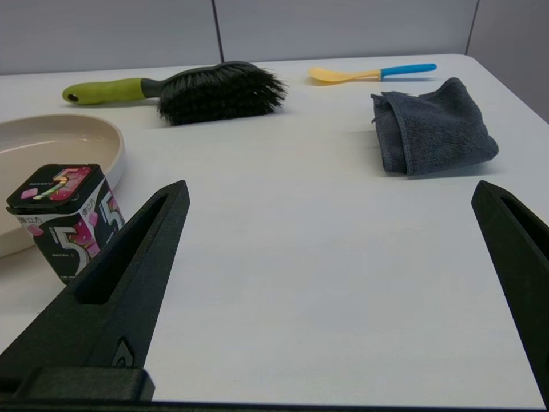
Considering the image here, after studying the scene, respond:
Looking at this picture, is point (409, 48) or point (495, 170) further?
point (409, 48)

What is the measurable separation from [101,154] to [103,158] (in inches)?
0.44

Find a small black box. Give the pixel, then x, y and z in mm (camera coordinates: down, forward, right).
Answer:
(66, 220), at (9, 245, -133)

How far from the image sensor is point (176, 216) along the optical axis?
0.117m

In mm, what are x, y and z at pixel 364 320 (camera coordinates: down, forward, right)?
(78, 248, 62)

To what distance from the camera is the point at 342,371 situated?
225mm

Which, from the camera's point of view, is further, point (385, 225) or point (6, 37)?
point (6, 37)

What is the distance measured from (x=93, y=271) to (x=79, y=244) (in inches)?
7.53

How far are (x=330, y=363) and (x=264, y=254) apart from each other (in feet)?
0.339

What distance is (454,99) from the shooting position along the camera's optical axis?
35.7 centimetres

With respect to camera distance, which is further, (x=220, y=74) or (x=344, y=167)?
(x=220, y=74)

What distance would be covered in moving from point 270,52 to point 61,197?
1.548 feet

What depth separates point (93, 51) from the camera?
63.9 centimetres

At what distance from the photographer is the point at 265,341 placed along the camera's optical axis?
24.6 centimetres

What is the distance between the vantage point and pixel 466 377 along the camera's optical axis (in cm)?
21.3

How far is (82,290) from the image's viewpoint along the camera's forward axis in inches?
3.34

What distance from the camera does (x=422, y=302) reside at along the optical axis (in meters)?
0.253

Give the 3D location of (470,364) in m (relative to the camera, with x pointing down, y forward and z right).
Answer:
(0.097, 0.218, 0.120)
